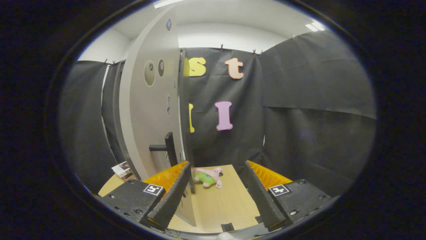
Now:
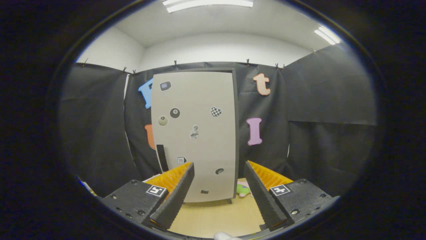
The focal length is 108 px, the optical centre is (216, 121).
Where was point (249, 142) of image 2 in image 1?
[218, 127]
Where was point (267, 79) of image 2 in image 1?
[241, 63]
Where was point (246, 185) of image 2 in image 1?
[210, 174]
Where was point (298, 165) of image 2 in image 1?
[275, 155]
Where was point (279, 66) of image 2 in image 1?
[257, 52]
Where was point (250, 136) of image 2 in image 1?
[219, 120]
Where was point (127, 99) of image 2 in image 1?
[106, 88]
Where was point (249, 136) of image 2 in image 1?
[217, 120]
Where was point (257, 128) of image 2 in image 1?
[226, 113]
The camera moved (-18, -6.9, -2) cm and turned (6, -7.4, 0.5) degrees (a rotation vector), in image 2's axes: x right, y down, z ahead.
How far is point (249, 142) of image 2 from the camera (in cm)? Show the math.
Match in image 1: (218, 127)
Lens distortion: too large to triangulate
Estimated depth ≈ 103.6 cm
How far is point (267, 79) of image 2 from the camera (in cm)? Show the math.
Match in image 1: (241, 63)
Lens distortion: too large to triangulate
Estimated depth ≈ 97.5 cm
